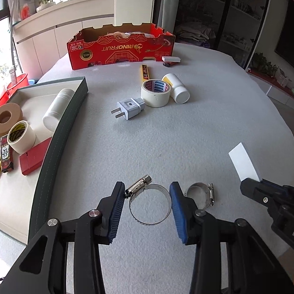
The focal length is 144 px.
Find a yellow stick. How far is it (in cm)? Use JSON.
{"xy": [144, 72], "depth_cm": 30.0}
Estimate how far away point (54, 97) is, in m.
0.247
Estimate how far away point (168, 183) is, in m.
0.174
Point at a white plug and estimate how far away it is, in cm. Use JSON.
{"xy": [129, 106], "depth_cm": 21.9}
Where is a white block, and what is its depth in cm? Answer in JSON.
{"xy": [243, 162], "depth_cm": 13.0}
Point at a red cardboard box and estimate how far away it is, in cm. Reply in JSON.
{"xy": [122, 51], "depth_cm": 31.5}
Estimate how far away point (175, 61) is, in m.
0.346
